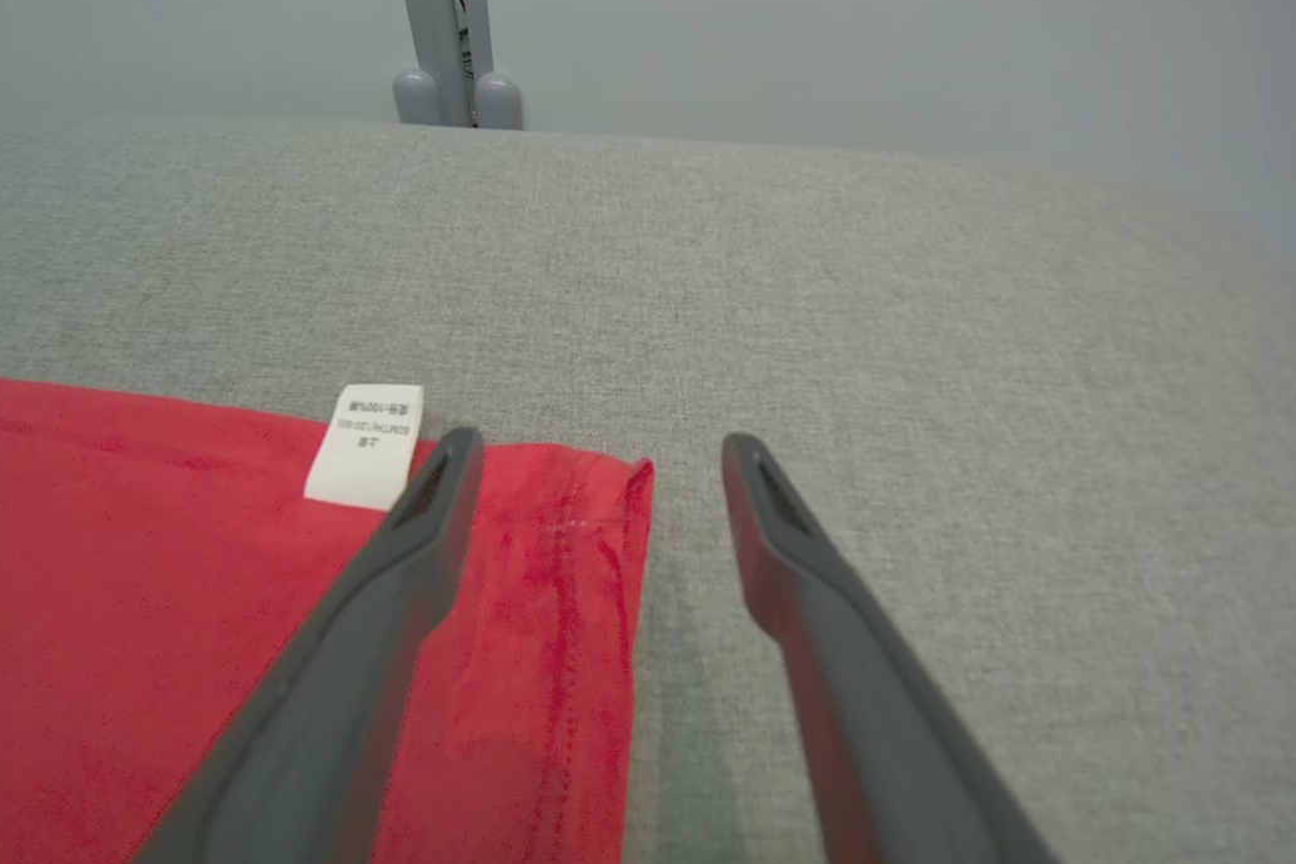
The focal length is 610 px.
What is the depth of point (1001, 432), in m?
0.179
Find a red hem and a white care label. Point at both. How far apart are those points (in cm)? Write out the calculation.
Red hem: pixel (574, 559), depth ≈ 14.0 cm
White care label: pixel (366, 447), depth ≈ 15.0 cm
Gap across the image ≈ 5.8 cm
Depth gap = 15.0 - 14.0 = 1.0 cm
Distance = sqrt(gap across the image^2 + depth gap^2) = sqrt(5.8^2 + 1.0^2) = 5.9 cm
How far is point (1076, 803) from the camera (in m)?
0.124
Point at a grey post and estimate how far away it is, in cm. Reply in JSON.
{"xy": [446, 46], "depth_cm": 50.0}
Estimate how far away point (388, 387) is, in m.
0.159
